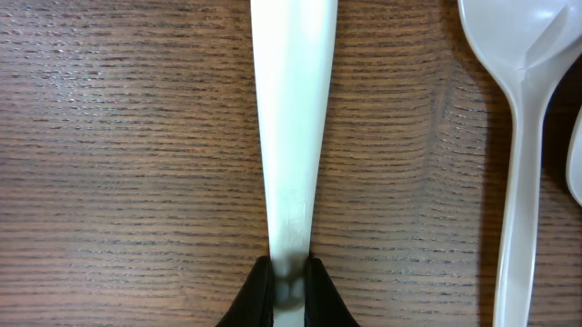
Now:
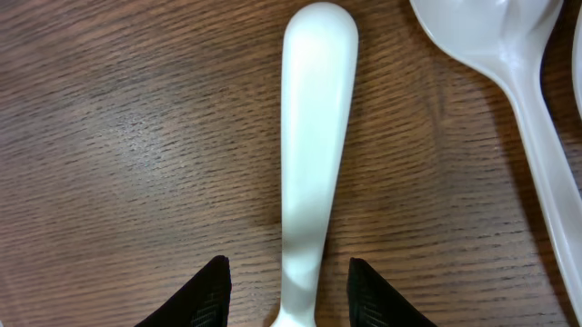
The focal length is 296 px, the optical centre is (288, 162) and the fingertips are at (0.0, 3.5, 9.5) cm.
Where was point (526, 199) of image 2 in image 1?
[488, 222]
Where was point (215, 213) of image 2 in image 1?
[155, 164]
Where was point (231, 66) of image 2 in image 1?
out of view
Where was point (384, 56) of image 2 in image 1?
[406, 34]
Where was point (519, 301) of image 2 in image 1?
[448, 316]
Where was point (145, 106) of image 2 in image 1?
out of view
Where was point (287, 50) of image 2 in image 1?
out of view
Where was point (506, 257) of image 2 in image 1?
[452, 274]
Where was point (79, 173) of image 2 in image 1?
out of view
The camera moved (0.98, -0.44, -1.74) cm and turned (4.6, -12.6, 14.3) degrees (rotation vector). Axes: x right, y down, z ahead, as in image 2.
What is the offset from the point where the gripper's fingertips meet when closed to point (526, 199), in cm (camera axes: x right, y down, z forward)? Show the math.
Match in image 1: (488, 222)
Lens distortion: small
Without the rotation = (488, 222) rotated by (-4.6, 12.6, -14.3) degrees = (620, 190)
Parallax in x = 620 − 526 = 94 px
Pixels from centre = 620 − 288 = 332 px
Depth = (focal length × move right − pixels from centre × move ahead) / parallax = (296 × 0.98 − 332 × (-1.74)) / 94 = (290.08 − (-577.68)) / 94 = 867.76 / 94 = 9.2 cm
Right of the camera ≈ 7.6 cm
Down from the camera ≈ 1.2 cm
From the fingertips = (right, down, depth) − fingertips = (7.6, 1.2, 9.2) − (0.0, 3.5, 9.5) = (7.6, -2.3, -0.3) cm
Between the fingers? no
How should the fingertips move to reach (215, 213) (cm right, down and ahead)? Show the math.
Match in image 1: (155, 164)
Lens distortion: small
Without the rotation = (155, 164) rotated by (-4.6, 12.6, -14.3) degrees = (233, 210)
Parallax in x = 233 − 215 = 18 px
Pixels from centre = 233 − 288 = -55 px
Depth = (focal length × move right − pixels from centre × move ahead) / parallax = (296 × 0.98 − (-55) × (-1.74)) / 18 = (290.08 − 95.7) / 18 = 194.38 / 18 = 10.8 cm
Right of the camera = (x − centre x) × depth / focal length = (215 − 288) × 10.8 / 296 = -2.7 cm
Down from the camera = (y − centre y) × depth / focal length = (213 − 162) × 10.8 / 296 = 1.9 cm
From the fingertips = (right, down, depth) − fingertips = (-2.7, 1.9, 10.8) − (0.0, 3.5, 9.5) = (-2.7, -1.6, 1.3) cm
Between the fingers? no
